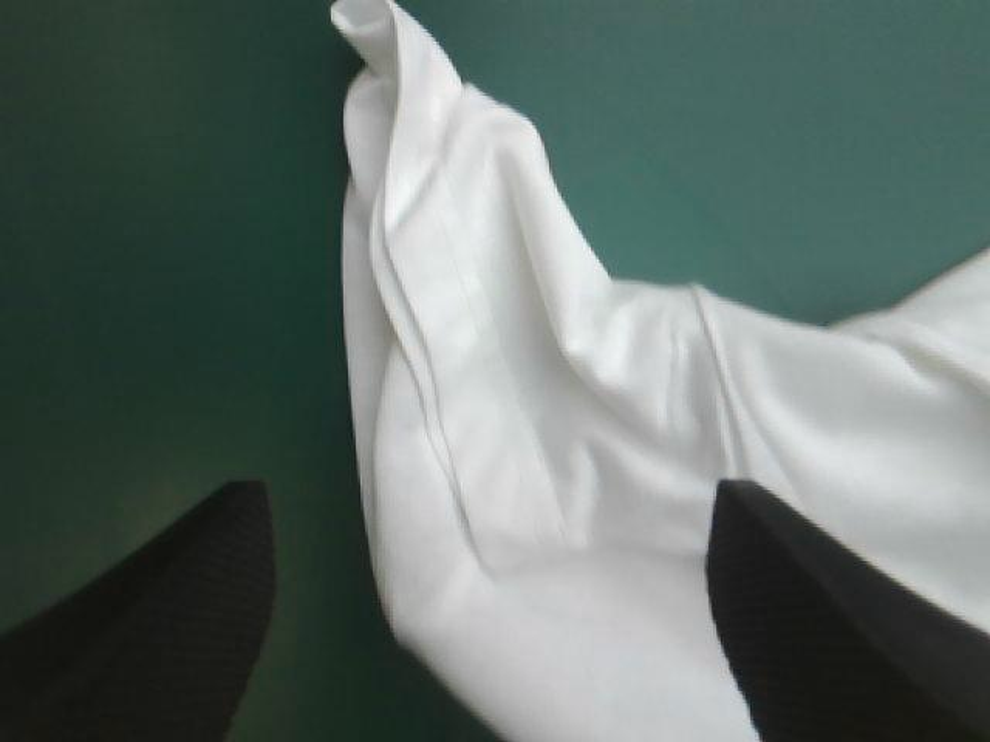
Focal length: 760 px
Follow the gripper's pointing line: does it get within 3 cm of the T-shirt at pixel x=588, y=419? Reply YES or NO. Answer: NO.
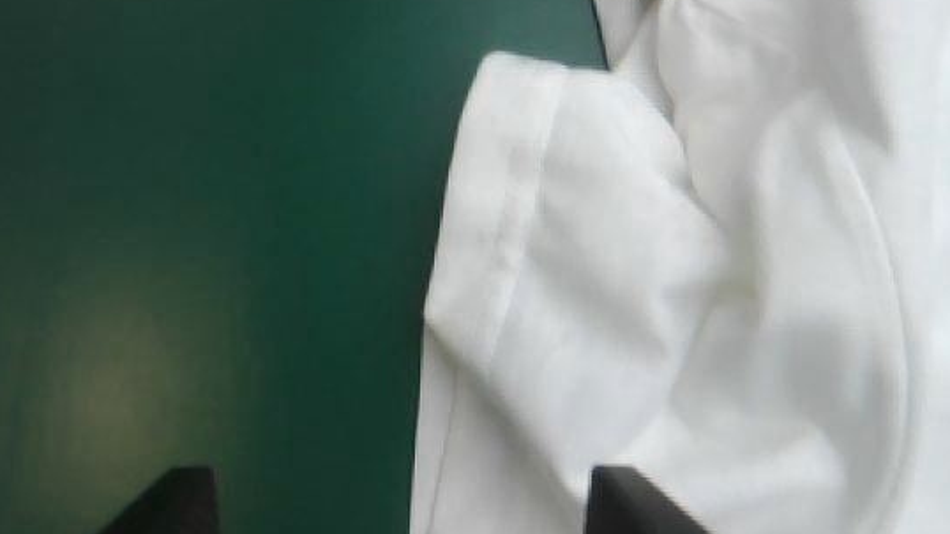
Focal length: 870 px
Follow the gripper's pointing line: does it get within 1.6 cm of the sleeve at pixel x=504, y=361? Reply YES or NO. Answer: NO.
